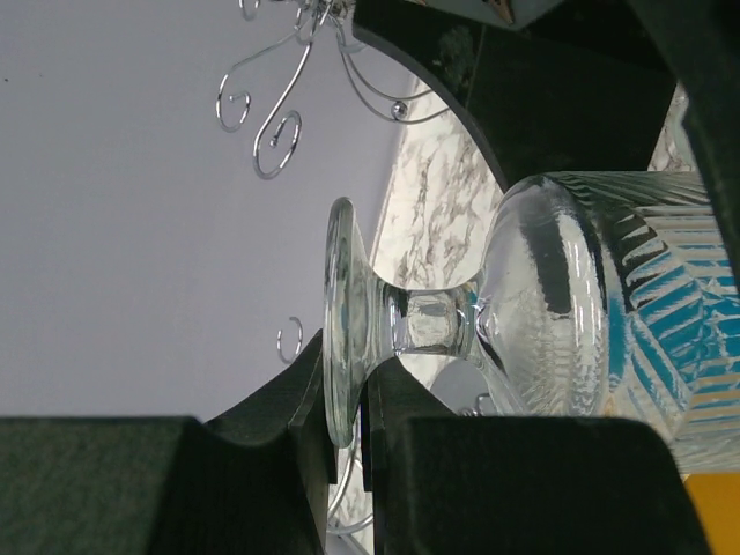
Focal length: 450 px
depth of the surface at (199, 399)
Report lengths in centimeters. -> 64
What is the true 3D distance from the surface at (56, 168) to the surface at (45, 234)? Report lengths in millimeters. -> 75
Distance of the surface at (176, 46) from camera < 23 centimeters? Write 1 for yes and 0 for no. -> 0
